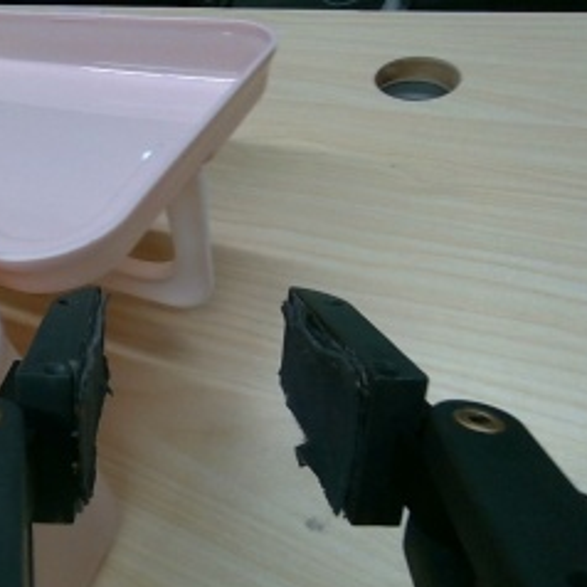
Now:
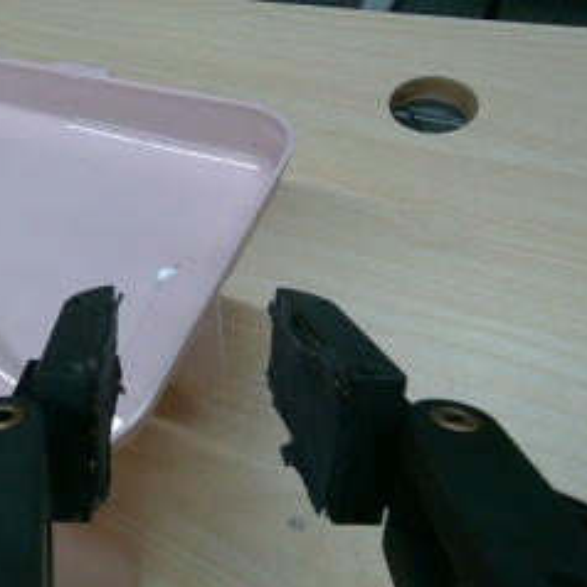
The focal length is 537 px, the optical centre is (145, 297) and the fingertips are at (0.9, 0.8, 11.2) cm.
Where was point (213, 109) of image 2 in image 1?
[198, 30]
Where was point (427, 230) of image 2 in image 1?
[417, 179]
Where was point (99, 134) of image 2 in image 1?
[91, 72]
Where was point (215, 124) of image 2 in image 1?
[201, 46]
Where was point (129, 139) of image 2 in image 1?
[119, 73]
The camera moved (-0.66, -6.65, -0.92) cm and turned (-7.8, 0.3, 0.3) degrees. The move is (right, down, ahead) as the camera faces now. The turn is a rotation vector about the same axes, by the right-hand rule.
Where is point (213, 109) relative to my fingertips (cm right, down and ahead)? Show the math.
In image 1: (198, 30)
Lens distortion: small
With the camera's turn undone = (198, 30) rotated by (7.8, -0.3, -0.3) degrees = (198, -69)
Parallax in y = -69 - 109 = -178 px
Pixels from centre = -69 - 297 = -366 px
Depth = (focal length * move down - pixels from centre * move ahead) / parallax = (537 * (-6.65) - (-366) * (-0.92)) / (-178) = (-3571.05 - 336.72) / (-178) = -3907.77 / (-178) = 22.0 cm
Right of the camera = (x - centre x) * depth / focal length = (213 - 145) * 22.0 / 537 = 2.8 cm
Down from the camera = (y - centre y) * depth / focal length = (109 - 297) * 22.0 / 537 = -7.7 cm
From the fingertips = (right, down, depth) - fingertips = (2.8, -7.7, 22.0) - (0.9, 0.8, 11.2) = (1.9, -8.5, 10.8) cm
Would closing now pinch that exact spot? no
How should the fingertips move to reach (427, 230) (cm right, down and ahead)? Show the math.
In image 1: (417, 179)
Lens distortion: small
With the camera's turn undone = (417, 179) rotated by (7.8, -0.3, -0.3) degrees = (424, 98)
Parallax in y = 98 - 230 = -132 px
Pixels from centre = 98 - 297 = -199 px
Depth = (focal length * move down - pixels from centre * move ahead) / parallax = (537 * (-6.65) - (-199) * (-0.92)) / (-132) = (-3571.05 - 183.08) / (-132) = -3754.13 / (-132) = 28.4 cm
Right of the camera = (x - centre x) * depth / focal length = (427 - 145) * 28.4 / 537 = 14.9 cm
Down from the camera = (y - centre y) * depth / focal length = (230 - 297) * 28.4 / 537 = -3.5 cm
From the fingertips = (right, down, depth) - fingertips = (14.9, -3.5, 28.4) - (0.9, 0.8, 11.2) = (14.0, -4.3, 17.2) cm
Would closing now pinch that exact spot? no
